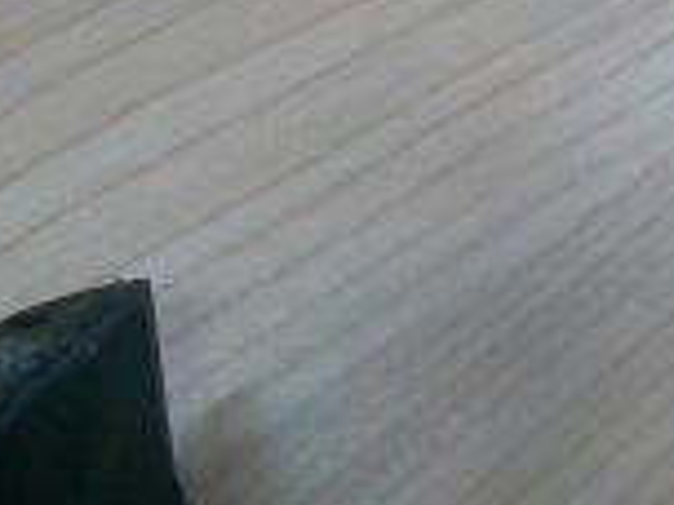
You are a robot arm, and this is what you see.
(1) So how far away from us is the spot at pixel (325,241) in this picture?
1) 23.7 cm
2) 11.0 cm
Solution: 2
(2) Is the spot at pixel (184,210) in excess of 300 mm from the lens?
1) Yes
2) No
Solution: 2
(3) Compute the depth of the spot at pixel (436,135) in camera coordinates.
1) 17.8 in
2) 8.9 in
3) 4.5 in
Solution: 3
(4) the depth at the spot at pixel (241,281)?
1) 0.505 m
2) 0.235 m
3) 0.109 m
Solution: 3
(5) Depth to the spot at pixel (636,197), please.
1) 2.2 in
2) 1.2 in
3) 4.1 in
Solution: 3
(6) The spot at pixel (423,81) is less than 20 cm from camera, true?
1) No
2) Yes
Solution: 2
